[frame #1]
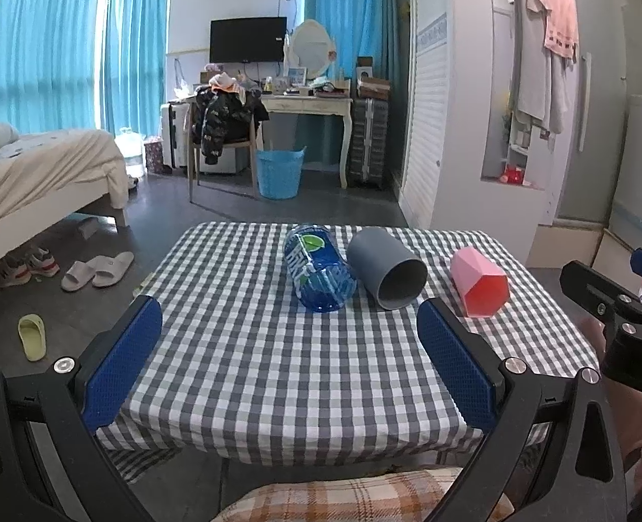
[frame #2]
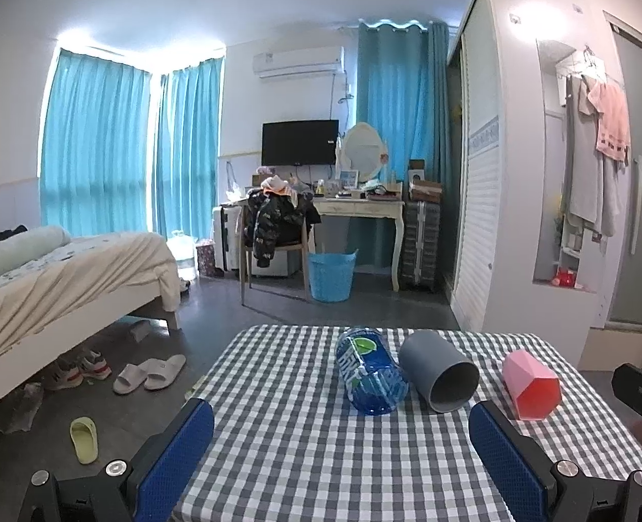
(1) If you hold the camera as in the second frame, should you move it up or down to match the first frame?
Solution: down
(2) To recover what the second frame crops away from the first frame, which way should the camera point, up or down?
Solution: down
